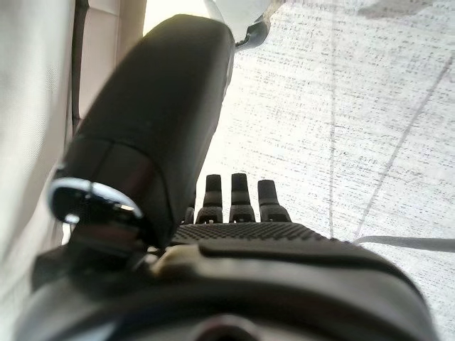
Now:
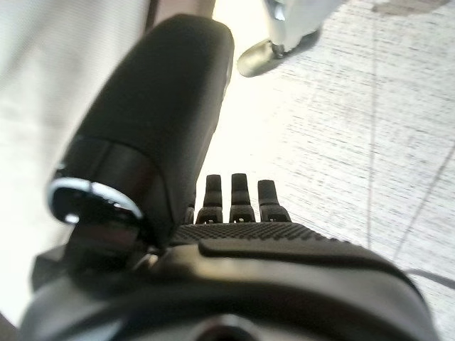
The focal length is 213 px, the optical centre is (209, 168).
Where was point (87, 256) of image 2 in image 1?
on the gripper
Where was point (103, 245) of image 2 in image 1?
on the gripper
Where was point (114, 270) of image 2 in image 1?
on the gripper
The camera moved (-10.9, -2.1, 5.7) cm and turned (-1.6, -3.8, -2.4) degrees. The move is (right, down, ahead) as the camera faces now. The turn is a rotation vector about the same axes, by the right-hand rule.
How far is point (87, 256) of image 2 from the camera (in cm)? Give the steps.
Same point in image 1: it moves with the camera, so can't triangulate
Depth: about 5.4 cm
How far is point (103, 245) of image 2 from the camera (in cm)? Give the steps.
Same point in image 1: it moves with the camera, so can't triangulate
Depth: about 5.4 cm
